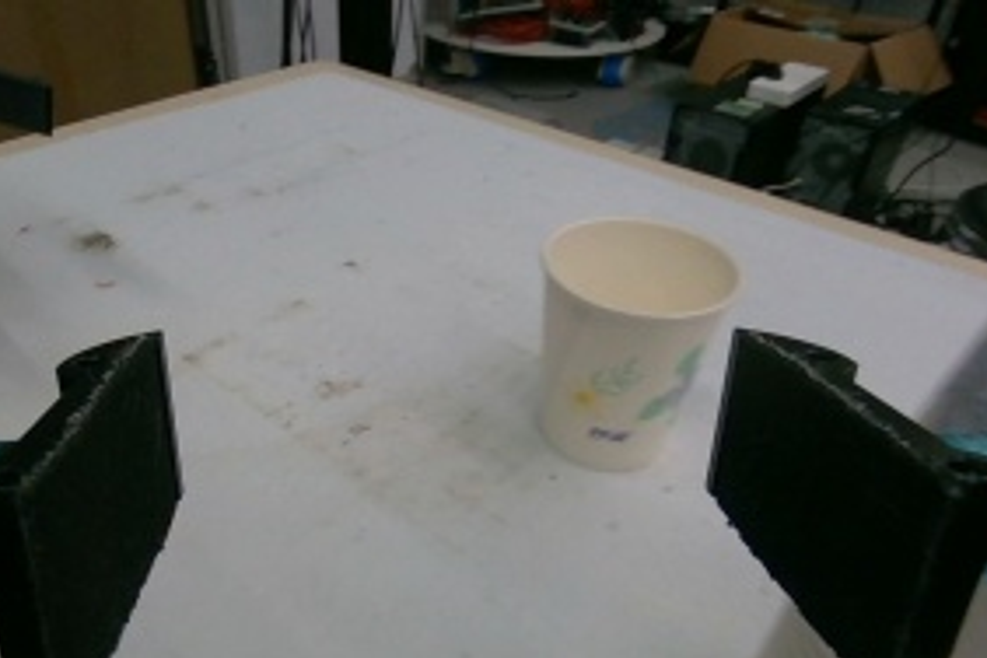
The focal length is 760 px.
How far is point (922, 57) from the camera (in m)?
2.347
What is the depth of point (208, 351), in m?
0.372
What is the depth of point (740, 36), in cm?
245.2
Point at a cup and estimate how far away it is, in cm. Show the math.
Pixel: (638, 278)
Edges: (636, 467), (641, 223)
Apparent size = √((641 − 636)² + (467 − 223)²) = 244 px
Real size ≈ 9.7 cm
Distance from the camera = focal length × real size ÷ apparent size = 760 × 9.7 ÷ 244 = 30.2 cm
